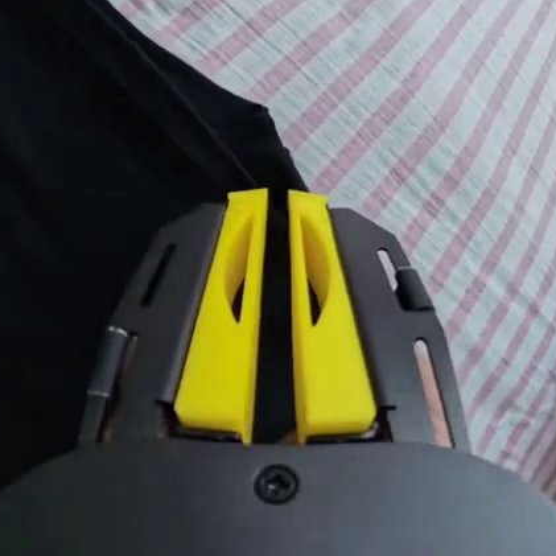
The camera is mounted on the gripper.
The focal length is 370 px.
Given the surface at (534,155) and the surface at (251,29), return the one closer to the camera.
Answer:
The surface at (251,29).
Given the surface at (505,143) and the surface at (69,266), return the one farther from the camera.
Answer:
The surface at (505,143).
The surface at (161,141): less than 6.6 inches from camera? Yes or no?
Answer:
No.
